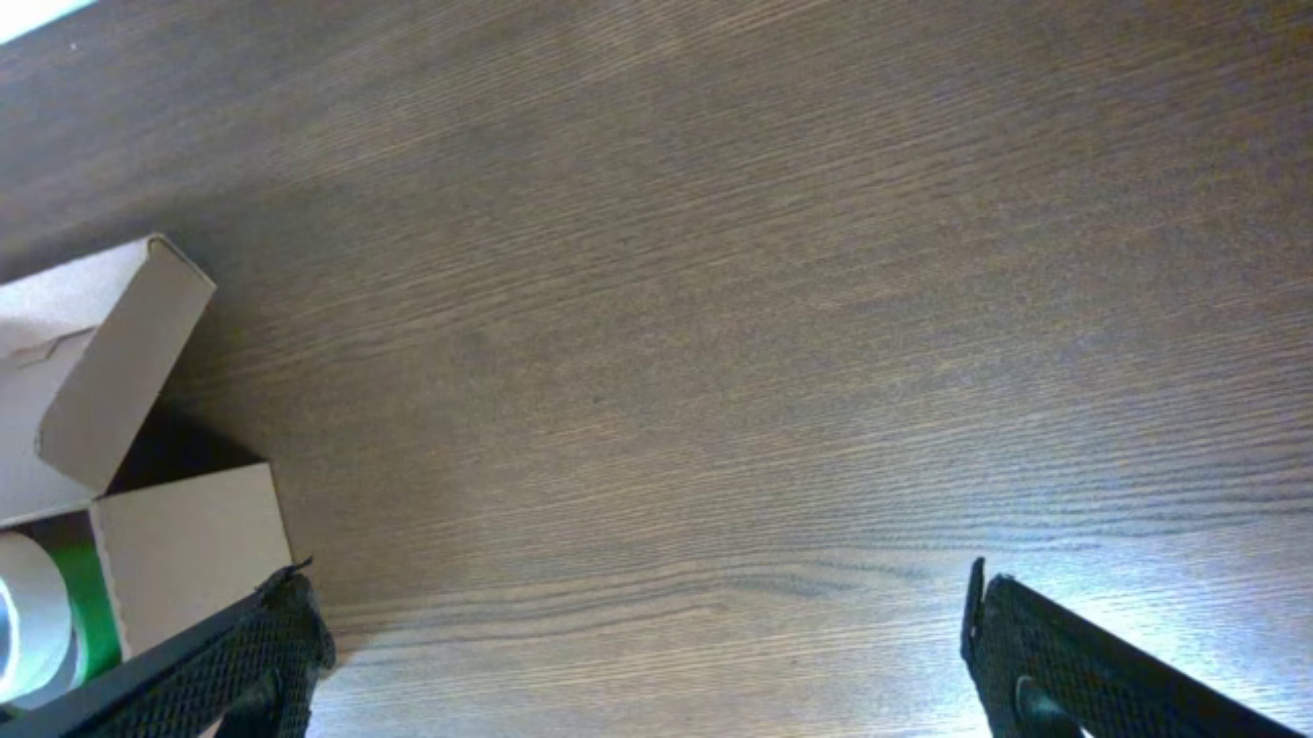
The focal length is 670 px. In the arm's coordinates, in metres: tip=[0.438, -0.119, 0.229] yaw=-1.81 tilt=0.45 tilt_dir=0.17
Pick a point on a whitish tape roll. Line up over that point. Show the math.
Whitish tape roll: at (37, 585)
Where the gripper would land: (745, 429)
Gap right in the picture ≈ -0.358 m
Gap up in the picture ≈ -0.083 m
Picture right, in the arm's axes = (cos(yaw), sin(yaw)) = (cos(-1.81), sin(-1.81)) = (-0.237, -0.972)
Picture up, in the arm's axes = (-sin(yaw), cos(yaw)) = (0.972, -0.237)
Move = gap right · picture right + gap up · picture up = -0.358 · (-0.237, -0.972) + (-0.083) · (0.972, -0.237) = (0.004, 0.368) m
Goal = tip + move = (0.438, -0.119) + (0.004, 0.368) = (0.442, 0.249) m
Distance to move = √(0.004² + 0.368²) = 0.368 m
Lined up before the move (within 0.02 m)? 0.368 ≥ 0.02, so no
